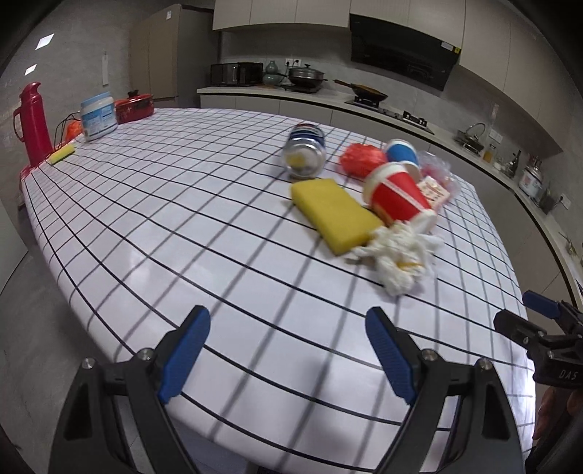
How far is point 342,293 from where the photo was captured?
0.180 meters

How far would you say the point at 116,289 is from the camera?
155mm

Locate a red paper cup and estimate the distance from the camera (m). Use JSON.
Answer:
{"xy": [399, 195], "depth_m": 0.214}

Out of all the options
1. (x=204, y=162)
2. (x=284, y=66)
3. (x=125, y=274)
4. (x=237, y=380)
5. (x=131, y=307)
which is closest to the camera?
(x=237, y=380)

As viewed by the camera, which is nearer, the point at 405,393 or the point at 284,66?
the point at 405,393

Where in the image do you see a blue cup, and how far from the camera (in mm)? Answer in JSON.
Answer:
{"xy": [401, 151], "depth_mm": 318}

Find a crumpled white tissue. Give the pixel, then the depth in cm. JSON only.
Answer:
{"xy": [399, 259], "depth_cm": 17.7}

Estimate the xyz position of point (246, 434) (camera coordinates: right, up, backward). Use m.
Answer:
(-0.024, -0.112, -0.099)

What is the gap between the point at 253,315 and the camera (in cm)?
15.9

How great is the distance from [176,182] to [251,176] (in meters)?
0.110

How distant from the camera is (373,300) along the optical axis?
0.178 metres

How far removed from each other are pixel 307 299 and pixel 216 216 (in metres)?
0.132

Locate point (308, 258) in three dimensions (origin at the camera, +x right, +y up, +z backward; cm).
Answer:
(2.1, -0.9, -20.4)

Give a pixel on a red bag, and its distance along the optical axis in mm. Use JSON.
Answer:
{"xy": [363, 159], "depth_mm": 296}

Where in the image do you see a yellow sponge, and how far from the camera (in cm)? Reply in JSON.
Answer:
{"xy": [333, 213], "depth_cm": 21.8}

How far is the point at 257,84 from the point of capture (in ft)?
5.736

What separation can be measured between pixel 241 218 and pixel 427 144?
5.344 feet

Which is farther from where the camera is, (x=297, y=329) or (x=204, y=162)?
(x=204, y=162)

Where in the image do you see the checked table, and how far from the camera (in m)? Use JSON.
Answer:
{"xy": [153, 226], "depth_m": 0.214}

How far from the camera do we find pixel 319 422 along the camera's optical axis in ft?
0.356

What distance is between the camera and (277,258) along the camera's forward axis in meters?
0.201

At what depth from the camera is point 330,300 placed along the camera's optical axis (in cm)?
17.4

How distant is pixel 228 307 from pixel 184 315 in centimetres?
3.5
